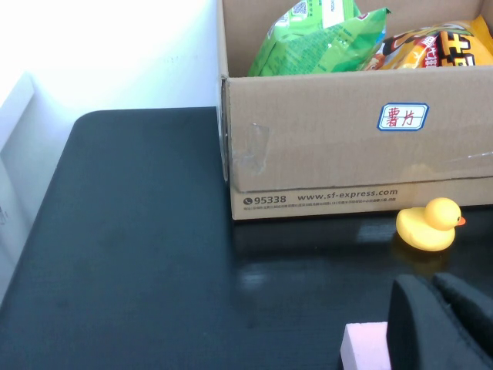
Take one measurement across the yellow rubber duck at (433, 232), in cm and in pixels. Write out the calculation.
Physical size: about 3.9 cm
Edge pixels: (425, 207), (439, 250)
Size in the image = sqrt((439 - 425)^2 + (250 - 207)^2) = 45 px
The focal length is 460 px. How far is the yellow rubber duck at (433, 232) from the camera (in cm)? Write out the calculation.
Distance = focal length * physical size / size in the image = 460 * 3.9 / 45 = 39.9 cm
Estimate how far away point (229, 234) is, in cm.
43.3
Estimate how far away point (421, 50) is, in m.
0.44
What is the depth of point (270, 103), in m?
0.36
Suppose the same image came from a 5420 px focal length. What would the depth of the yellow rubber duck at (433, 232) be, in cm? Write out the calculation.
Distance = focal length * physical size / size in the image = 5420 * 3.9 / 45 = 469.7 cm
